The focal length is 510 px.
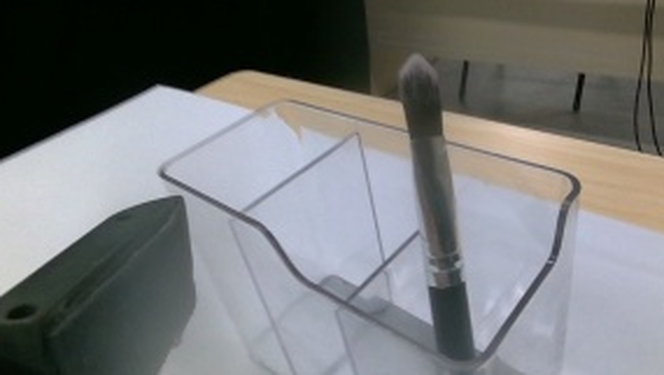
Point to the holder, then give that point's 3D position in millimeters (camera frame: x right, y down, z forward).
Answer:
(280, 217), at (-17, 10, 172)

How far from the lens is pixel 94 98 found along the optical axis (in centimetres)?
85.6

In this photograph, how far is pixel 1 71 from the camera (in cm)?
75.4

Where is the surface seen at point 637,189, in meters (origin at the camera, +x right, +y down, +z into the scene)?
(0.190, 0.002, 0.296)

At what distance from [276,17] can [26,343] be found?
111.0 cm

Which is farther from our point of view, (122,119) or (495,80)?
(495,80)

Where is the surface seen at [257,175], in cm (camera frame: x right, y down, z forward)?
(-2.9, -0.5, 20.6)

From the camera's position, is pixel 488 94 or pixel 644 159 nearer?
pixel 644 159

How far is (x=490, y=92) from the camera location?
1807 mm

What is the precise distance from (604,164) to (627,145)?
48.70 inches

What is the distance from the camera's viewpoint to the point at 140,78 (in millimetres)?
907

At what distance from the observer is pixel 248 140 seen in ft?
0.660

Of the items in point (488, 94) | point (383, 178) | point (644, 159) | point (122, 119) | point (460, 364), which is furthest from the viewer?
point (488, 94)

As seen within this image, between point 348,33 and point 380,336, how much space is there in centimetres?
122.2

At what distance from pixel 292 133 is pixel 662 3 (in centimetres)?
121.6

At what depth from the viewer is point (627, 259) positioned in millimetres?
224

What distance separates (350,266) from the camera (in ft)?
0.699

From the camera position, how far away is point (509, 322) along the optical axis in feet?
0.375
